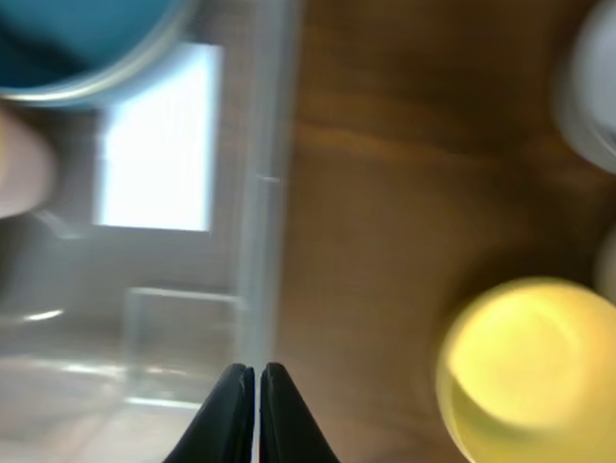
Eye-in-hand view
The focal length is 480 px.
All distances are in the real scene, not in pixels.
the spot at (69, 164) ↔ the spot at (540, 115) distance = 31 centimeters
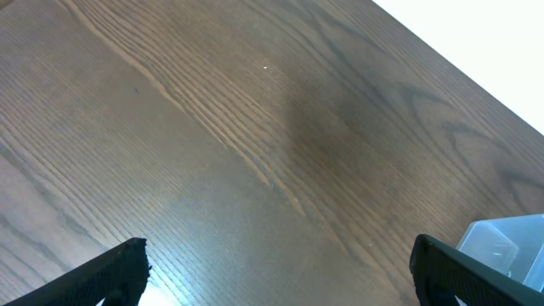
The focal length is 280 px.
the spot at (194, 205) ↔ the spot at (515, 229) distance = 45 centimeters
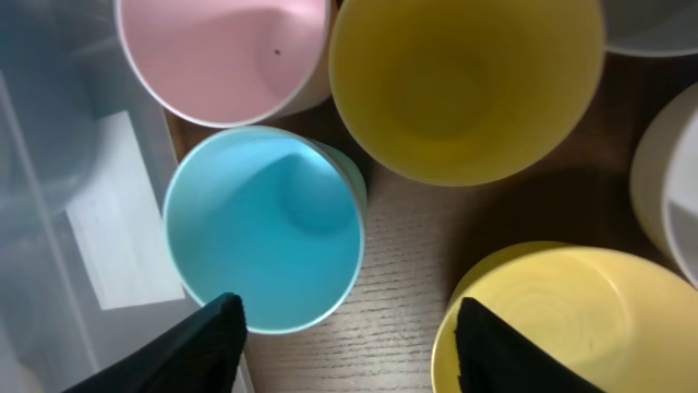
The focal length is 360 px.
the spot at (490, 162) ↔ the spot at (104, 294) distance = 26 centimeters
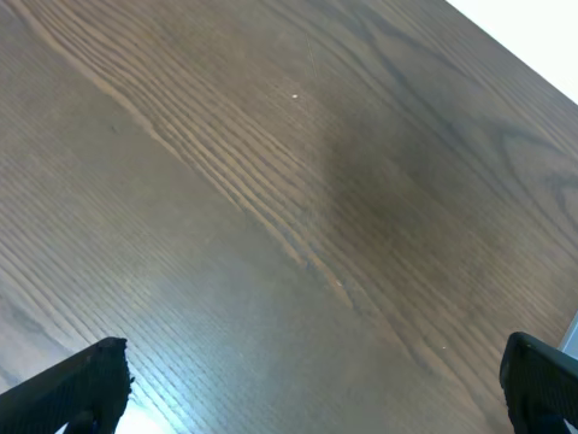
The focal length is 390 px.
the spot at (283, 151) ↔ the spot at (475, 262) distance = 22 centimeters
